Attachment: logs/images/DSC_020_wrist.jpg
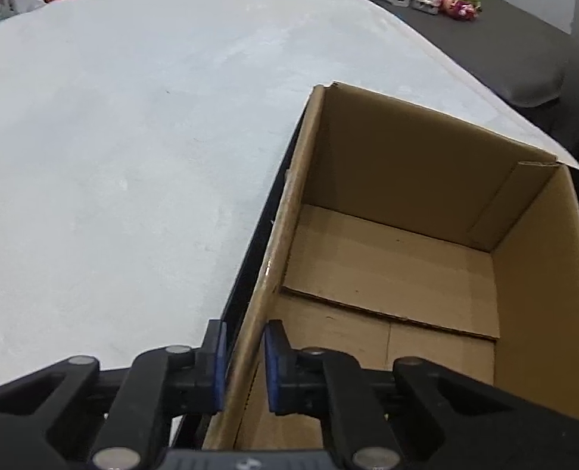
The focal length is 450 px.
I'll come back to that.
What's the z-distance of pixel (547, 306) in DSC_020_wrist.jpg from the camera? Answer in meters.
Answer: 0.186 m
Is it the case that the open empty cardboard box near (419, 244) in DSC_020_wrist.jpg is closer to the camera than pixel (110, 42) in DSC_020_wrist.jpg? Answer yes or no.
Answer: Yes
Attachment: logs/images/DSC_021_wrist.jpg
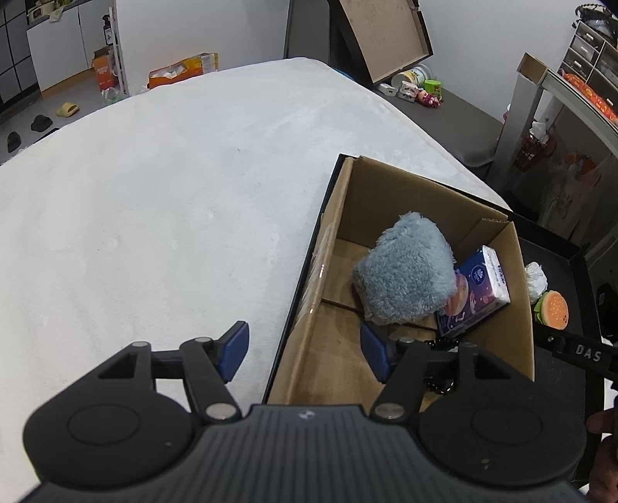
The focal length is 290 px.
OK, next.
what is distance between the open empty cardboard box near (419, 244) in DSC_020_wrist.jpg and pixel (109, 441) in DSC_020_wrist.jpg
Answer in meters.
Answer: 0.221 m
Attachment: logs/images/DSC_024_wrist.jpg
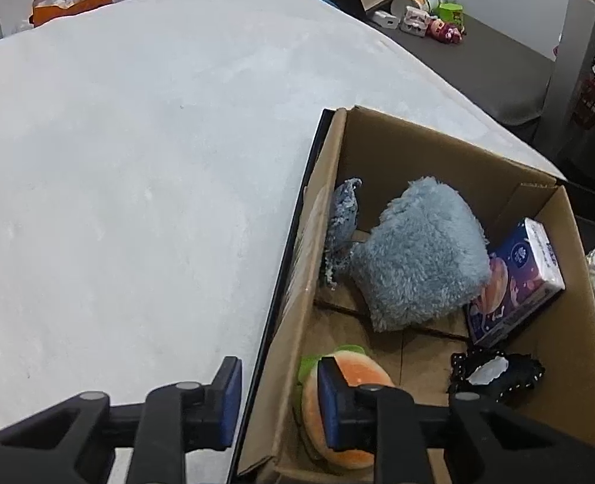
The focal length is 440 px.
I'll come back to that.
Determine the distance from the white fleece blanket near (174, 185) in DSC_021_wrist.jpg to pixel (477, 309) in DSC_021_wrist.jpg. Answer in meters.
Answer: 0.309 m
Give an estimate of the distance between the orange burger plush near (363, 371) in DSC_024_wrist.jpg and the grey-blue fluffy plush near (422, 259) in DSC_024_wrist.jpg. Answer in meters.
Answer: 0.058 m
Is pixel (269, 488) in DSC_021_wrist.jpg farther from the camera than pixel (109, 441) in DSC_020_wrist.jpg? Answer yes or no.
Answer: No
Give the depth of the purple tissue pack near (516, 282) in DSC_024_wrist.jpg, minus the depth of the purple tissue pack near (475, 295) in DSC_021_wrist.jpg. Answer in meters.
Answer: 0.036 m
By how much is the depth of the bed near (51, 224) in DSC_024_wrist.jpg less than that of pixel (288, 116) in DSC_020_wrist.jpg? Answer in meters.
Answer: 0.081 m
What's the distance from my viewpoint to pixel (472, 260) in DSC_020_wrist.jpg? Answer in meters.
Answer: 0.252 m
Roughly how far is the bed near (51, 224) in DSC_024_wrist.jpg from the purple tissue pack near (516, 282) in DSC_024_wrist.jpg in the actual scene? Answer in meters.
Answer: 0.290 m
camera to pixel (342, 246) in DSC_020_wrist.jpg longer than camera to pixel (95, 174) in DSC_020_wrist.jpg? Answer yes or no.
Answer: No
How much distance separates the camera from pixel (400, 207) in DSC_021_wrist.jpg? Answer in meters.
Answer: 0.209 m
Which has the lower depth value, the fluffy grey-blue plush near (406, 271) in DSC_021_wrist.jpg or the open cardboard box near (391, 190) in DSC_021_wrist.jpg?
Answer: The fluffy grey-blue plush
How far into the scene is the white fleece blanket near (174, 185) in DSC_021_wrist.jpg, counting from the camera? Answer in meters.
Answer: 0.285 m
